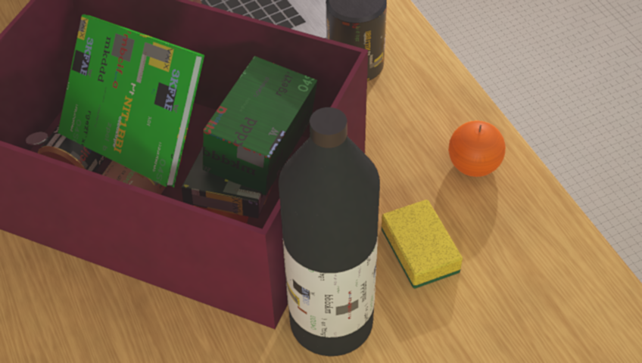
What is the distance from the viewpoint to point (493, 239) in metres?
1.090

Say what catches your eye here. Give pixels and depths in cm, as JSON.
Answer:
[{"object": "book", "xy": [130, 97], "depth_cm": 101.5}, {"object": "box", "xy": [258, 125], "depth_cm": 100.0}]

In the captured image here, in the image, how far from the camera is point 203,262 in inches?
38.44

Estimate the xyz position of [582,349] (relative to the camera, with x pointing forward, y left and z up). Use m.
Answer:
(1.002, -0.268, -0.172)

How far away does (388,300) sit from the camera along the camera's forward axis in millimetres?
1043

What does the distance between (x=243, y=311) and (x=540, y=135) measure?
111.6 centimetres

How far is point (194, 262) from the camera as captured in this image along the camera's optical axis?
984mm

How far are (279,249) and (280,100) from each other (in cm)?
16.9

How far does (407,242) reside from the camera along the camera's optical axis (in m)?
1.055

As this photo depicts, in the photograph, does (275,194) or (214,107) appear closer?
(275,194)

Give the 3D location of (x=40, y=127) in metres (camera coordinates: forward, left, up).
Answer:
(1.185, 0.340, 0.066)

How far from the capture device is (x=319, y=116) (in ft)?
2.591

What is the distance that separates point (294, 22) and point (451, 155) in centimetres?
31.2

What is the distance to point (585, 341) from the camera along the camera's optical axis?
1.008m

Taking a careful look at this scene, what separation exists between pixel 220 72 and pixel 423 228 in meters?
0.306

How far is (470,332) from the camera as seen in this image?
3.337ft

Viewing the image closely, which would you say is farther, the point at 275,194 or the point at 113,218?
the point at 275,194

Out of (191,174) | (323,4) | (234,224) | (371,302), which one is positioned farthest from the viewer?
(323,4)
